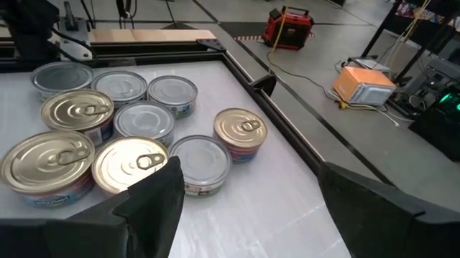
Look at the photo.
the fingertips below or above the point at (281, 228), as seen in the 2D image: above
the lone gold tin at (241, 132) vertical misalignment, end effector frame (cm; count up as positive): -7
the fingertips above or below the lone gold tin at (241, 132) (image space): below
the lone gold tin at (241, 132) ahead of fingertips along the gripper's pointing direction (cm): 24
